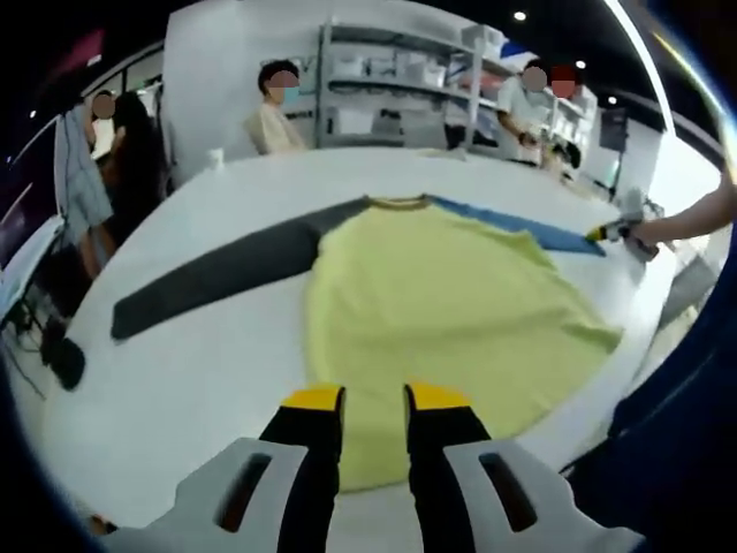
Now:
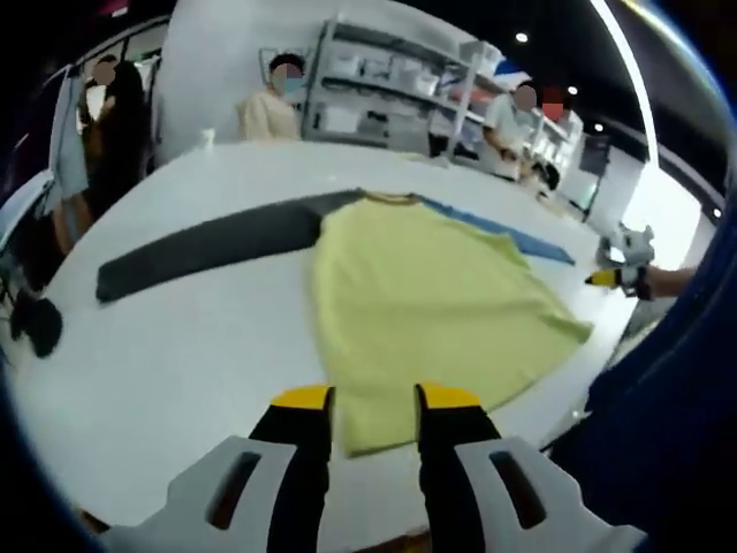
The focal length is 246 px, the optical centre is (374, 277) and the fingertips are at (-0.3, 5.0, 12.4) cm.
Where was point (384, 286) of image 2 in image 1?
[388, 307]
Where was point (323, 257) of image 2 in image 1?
[319, 283]
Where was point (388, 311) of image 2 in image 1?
[392, 338]
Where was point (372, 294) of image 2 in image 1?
[374, 319]
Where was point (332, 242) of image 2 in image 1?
[329, 264]
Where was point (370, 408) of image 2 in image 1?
[365, 449]
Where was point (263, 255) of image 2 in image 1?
[263, 283]
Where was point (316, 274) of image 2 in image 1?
[310, 302]
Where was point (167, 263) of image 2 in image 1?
[177, 296]
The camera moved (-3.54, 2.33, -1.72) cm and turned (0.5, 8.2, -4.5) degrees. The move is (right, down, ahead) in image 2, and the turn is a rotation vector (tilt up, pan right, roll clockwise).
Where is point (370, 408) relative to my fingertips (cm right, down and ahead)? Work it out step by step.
Same point in image 1: (365, 449)
Lens distortion: too large to triangulate
Depth ≈ 15.1 cm
Right of the camera ≈ -0.2 cm
Down from the camera ≈ 9.0 cm
From the fingertips = (right, down, depth) − fingertips = (-0.2, 9.0, 15.1) − (-0.3, 5.0, 12.4) = (0.1, 4.0, 2.7) cm
Between the fingers? no
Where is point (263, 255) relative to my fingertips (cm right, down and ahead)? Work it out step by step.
Same point in image 1: (263, 283)
Lens distortion: small
Corrected for the turn = (263, 283) rotated by (-0.5, -8.2, 4.5) degrees = (217, 275)
Disparity in x = 217 − 263 = -46 px
Pixels from centre = 217 − 374 = -157 px
Depth = (focal length × move right − pixels from centre × move ahead) / disparity = (246 × (-3.54) − (-157) × (-1.72)) / (-46) = (-870.84 − 270.04) / (-46) = -1140.88 / (-46) = 24.8 cm
Right of the camera ≈ -12.1 cm
Down from the camera ≈ -2.4 cm
From the fingertips = (right, down, depth) − fingertips = (-12.1, -2.4, 24.8) − (-0.3, 5.0, 12.4) = (-11.8, -7.4, 12.4) cm
Between the fingers? no
